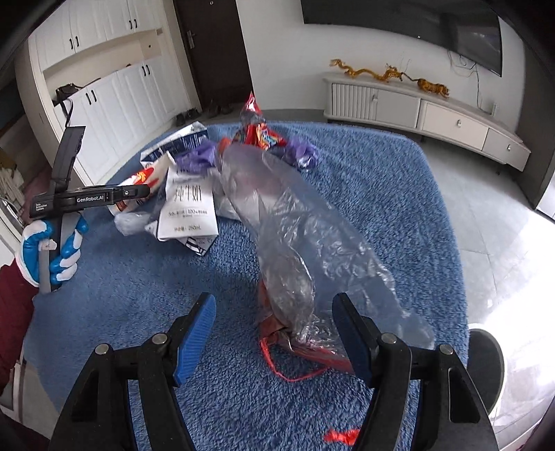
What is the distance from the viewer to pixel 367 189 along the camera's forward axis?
0.712 ft

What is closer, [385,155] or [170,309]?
[170,309]

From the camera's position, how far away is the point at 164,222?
0.167 meters

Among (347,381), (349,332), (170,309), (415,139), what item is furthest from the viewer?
(415,139)

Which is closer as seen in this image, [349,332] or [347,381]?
[349,332]

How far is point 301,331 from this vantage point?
11.6cm

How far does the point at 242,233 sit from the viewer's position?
7.92 inches

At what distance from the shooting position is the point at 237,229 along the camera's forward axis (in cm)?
20.5

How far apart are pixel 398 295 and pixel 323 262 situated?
7.5cm

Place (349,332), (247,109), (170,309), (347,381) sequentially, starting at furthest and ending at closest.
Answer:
(247,109)
(170,309)
(347,381)
(349,332)

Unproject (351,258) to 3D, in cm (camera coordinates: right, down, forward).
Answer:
(4.8, 1.0, 12.7)

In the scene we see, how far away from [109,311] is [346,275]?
227 mm

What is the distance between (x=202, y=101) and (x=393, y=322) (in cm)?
284.9

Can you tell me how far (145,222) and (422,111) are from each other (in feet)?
5.026

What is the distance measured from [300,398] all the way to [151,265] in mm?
184

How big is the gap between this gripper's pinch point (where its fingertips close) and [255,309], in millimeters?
34

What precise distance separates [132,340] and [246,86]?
2449 mm

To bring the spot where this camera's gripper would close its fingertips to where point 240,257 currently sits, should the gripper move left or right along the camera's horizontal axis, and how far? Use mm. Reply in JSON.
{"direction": "left", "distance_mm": 31}

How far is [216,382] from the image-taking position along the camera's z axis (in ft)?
0.405

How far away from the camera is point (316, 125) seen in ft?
1.104

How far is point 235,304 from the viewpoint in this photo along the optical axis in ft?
0.524

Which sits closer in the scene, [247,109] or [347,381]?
[347,381]

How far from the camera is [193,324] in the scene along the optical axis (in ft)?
0.273

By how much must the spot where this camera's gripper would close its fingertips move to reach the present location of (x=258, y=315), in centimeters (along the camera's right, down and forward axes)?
(-1.3, 1.8, 2.3)

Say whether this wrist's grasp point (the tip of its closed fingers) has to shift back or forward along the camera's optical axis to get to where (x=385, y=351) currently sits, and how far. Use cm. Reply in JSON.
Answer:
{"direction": "back", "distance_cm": 6.5}

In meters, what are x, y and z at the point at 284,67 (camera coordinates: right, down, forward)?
(0.076, -1.275, 1.183)

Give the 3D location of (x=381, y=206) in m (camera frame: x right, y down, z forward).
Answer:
(0.111, -0.036, 0.199)
